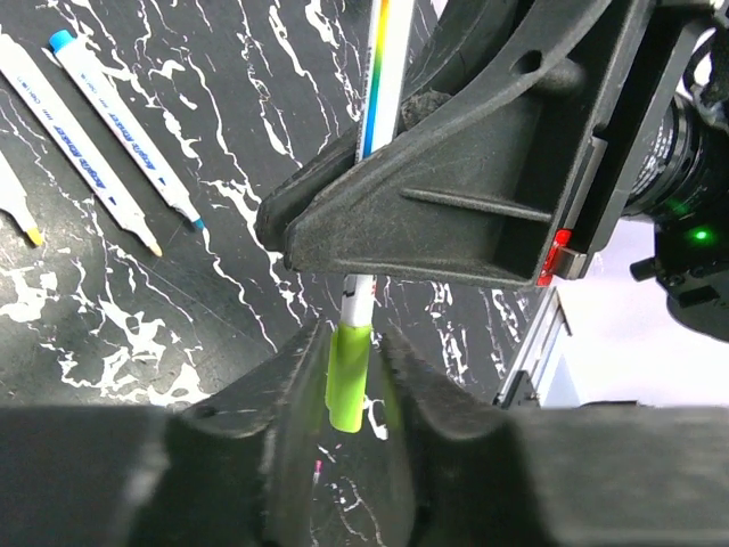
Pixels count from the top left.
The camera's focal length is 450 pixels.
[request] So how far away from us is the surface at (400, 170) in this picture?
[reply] Estimated at 11.8 cm.
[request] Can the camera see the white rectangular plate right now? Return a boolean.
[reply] false
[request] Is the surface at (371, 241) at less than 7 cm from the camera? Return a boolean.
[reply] false
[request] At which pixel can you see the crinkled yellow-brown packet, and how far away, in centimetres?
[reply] I don't see the crinkled yellow-brown packet anywhere in the frame.
